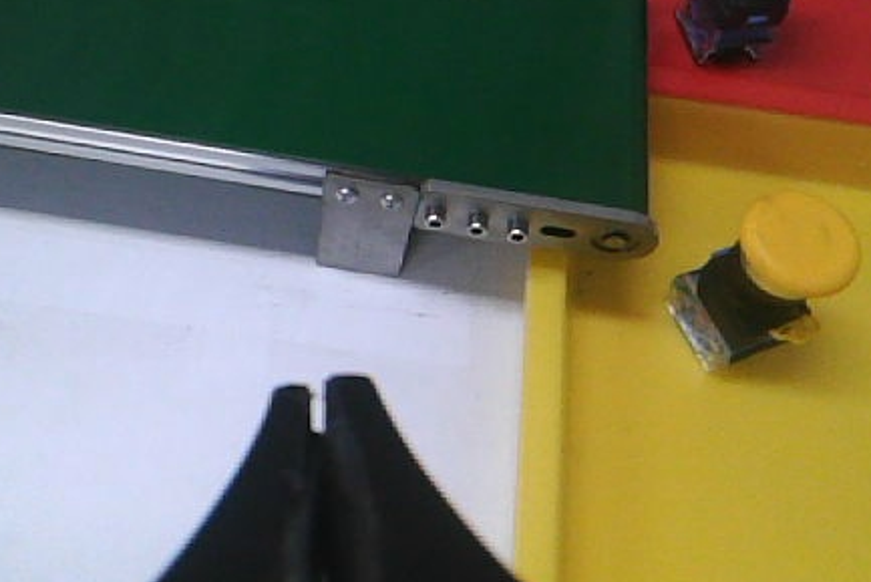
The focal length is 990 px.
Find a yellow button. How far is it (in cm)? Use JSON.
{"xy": [797, 242], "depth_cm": 32.5}
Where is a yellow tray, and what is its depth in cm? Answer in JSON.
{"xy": [749, 528], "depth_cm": 34.9}
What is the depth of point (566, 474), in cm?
35.7
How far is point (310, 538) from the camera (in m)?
0.083
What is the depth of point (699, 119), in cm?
41.2
